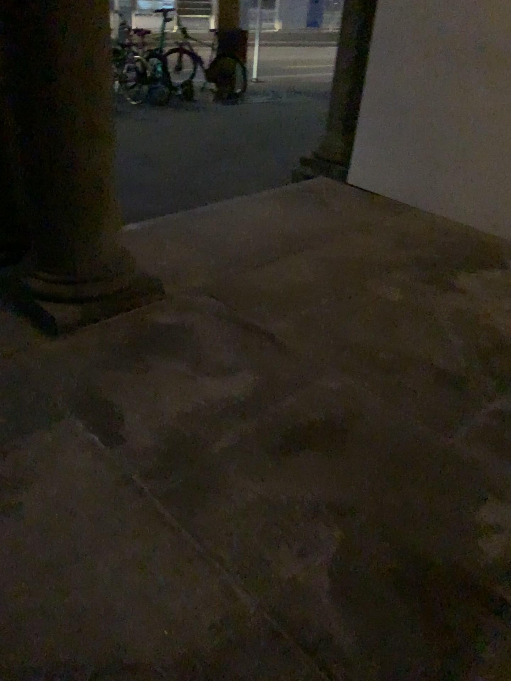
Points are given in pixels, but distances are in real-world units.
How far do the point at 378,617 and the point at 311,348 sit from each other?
4.19 ft

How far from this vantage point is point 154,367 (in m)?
2.37

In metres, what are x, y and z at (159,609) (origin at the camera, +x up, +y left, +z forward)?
(-0.72, 0.25, 1.48)

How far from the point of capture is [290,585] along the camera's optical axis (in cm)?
155

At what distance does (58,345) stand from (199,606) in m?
1.36

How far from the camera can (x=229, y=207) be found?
4.07 meters

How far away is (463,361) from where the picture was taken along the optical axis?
101 inches

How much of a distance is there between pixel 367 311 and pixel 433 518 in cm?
131

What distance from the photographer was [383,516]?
70.6 inches

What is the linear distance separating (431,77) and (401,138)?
0.46 metres

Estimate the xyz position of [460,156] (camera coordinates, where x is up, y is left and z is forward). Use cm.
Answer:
(122, -142, 389)

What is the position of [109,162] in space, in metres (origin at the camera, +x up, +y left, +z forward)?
(0.74, 0.63, 2.44)

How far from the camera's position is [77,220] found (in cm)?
245

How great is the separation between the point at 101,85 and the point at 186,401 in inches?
51.8

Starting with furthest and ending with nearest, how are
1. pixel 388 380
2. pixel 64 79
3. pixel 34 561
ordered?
pixel 388 380
pixel 64 79
pixel 34 561

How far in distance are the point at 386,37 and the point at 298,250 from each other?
178 centimetres

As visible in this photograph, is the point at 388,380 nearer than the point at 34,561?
No

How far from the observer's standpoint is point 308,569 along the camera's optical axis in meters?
1.59

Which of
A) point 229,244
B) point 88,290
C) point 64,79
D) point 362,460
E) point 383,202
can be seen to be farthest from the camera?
point 383,202

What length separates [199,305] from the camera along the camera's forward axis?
282cm

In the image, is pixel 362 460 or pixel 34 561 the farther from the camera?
pixel 362 460

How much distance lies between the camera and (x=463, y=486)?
1.93 metres
